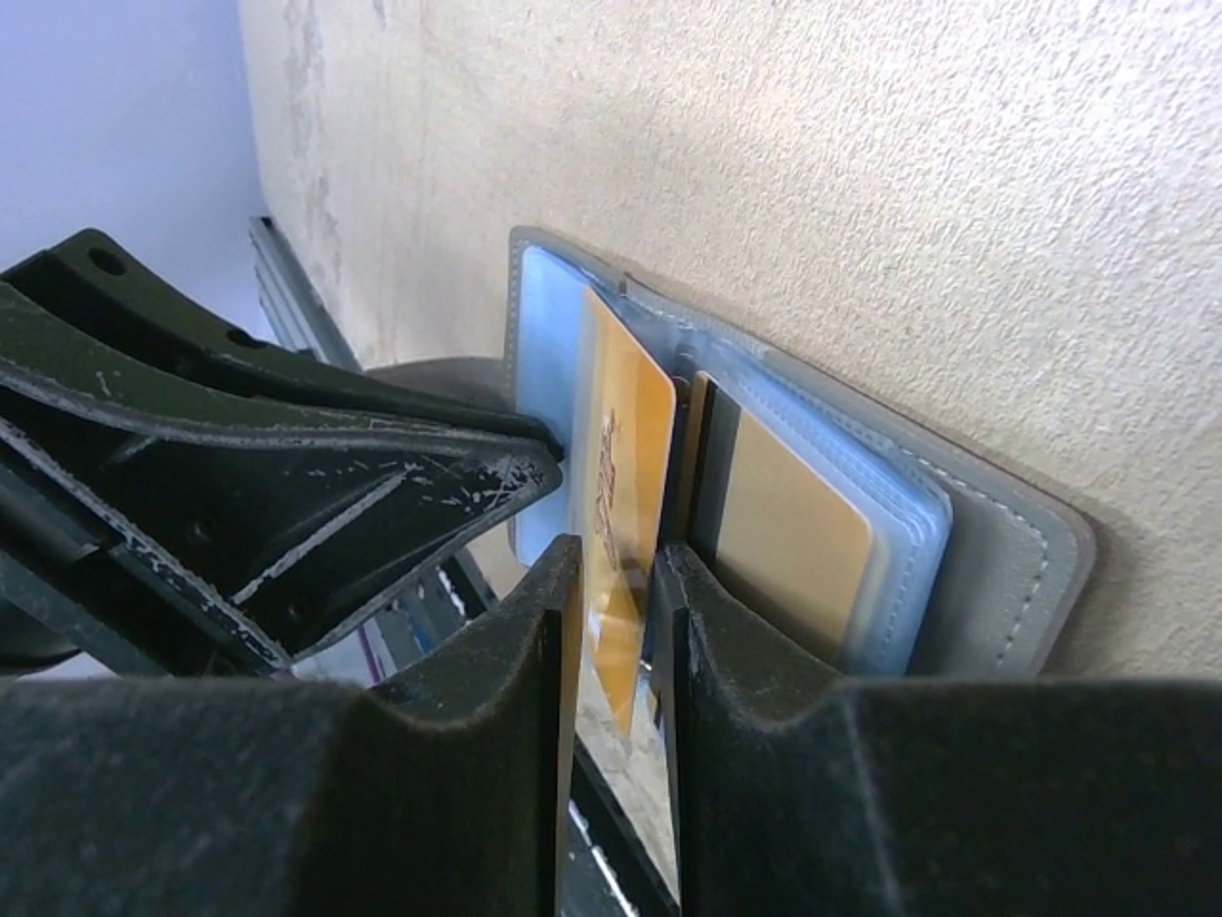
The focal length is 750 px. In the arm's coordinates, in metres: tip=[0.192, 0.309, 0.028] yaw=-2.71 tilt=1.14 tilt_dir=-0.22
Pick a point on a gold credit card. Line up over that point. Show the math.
Gold credit card: at (631, 440)
Spot straight below the gripper: (624, 546)
Gap right in the image ≈ 0.002 m
Gap up in the image ≈ 0.022 m
Image right, in the arm's axes = (cos(yaw), sin(yaw)) = (cos(-2.71), sin(-2.71)) = (-0.908, -0.418)
Image up, in the arm's axes = (-sin(yaw), cos(yaw)) = (0.418, -0.908)
Move = gap right · image right + gap up · image up = 0.002 · (-0.908, -0.418) + 0.022 · (0.418, -0.908) = (0.007, -0.021) m
Target = tip + move = (0.192, 0.309) + (0.007, -0.021) = (0.199, 0.288) m
Length of the move = √(0.007² + (-0.021)²) = 0.022 m
Lined up before the move (within 0.02 m)? 0.022 ≥ 0.02, so no
